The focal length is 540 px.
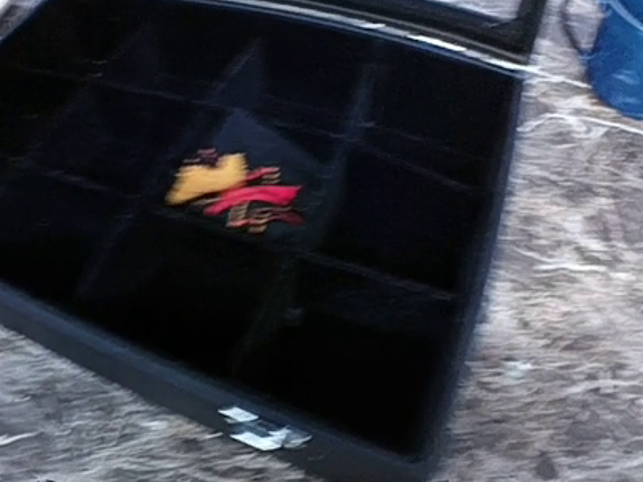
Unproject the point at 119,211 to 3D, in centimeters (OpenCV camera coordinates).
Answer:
(-10.4, -1.6, 26.9)

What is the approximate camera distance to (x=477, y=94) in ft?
1.044

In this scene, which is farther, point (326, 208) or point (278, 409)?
point (326, 208)

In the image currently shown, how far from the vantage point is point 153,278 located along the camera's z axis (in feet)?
0.890

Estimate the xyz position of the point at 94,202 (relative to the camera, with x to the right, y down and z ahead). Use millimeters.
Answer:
(-120, -22, 272)

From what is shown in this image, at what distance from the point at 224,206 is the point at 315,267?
0.195 feet

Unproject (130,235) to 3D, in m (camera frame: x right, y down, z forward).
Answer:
(-0.096, -0.003, 0.262)

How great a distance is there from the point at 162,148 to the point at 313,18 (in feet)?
0.411

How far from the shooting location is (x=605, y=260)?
32.3 centimetres

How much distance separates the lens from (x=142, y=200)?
268mm

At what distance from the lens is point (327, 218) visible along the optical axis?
280mm

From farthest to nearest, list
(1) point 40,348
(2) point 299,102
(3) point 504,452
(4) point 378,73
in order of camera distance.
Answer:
(2) point 299,102
(4) point 378,73
(1) point 40,348
(3) point 504,452

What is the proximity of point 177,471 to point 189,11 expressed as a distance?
0.959 feet

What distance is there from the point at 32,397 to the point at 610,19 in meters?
0.474

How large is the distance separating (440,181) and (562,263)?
0.105m

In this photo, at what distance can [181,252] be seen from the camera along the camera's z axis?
0.892ft

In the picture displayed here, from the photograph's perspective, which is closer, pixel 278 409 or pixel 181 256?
pixel 278 409

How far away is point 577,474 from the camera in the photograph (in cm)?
24.8

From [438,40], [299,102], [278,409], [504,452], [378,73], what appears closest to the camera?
[278,409]

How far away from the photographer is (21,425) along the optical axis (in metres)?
0.250

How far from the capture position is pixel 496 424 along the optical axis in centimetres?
26.4

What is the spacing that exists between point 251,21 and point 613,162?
0.280 m

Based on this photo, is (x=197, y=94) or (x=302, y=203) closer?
(x=302, y=203)
